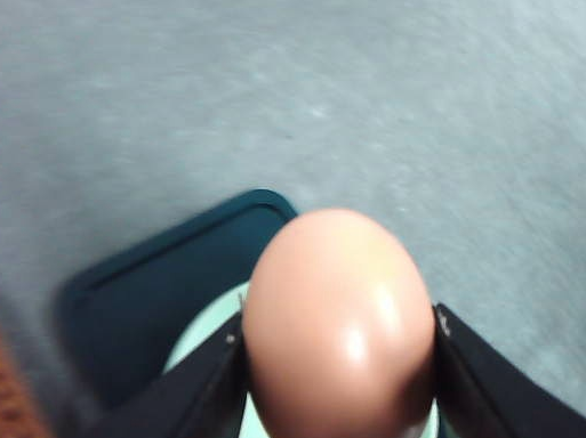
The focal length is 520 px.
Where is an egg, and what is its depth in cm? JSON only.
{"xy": [339, 325], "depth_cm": 9.7}
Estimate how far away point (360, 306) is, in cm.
9.8
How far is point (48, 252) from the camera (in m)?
0.34
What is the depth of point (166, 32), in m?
0.47
